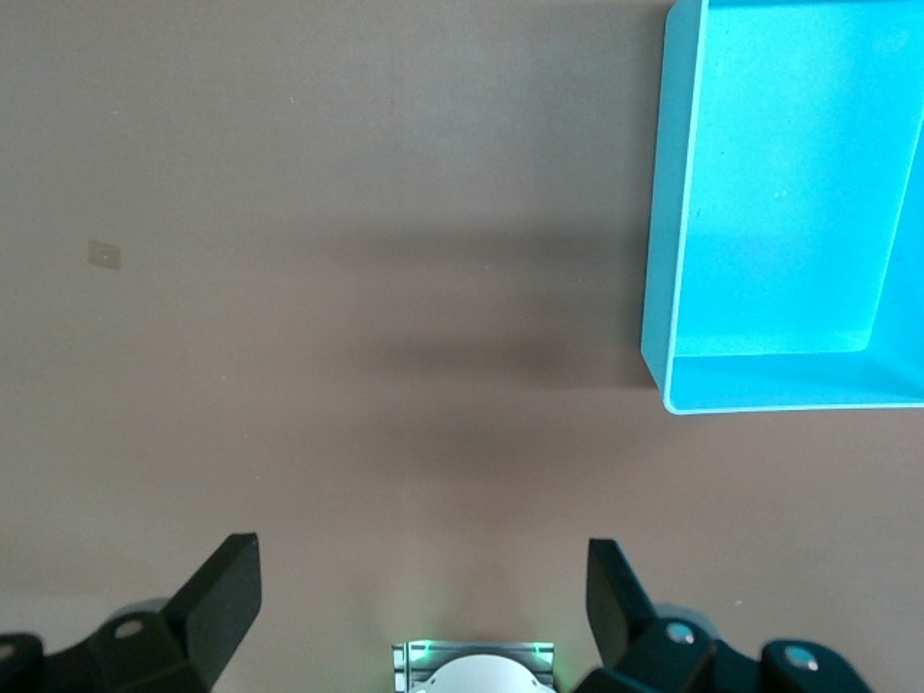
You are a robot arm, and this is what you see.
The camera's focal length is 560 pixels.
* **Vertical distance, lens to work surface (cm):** 50.8
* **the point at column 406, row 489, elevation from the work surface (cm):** 0.0
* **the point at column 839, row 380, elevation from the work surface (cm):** 5.8
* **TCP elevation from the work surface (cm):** 37.5
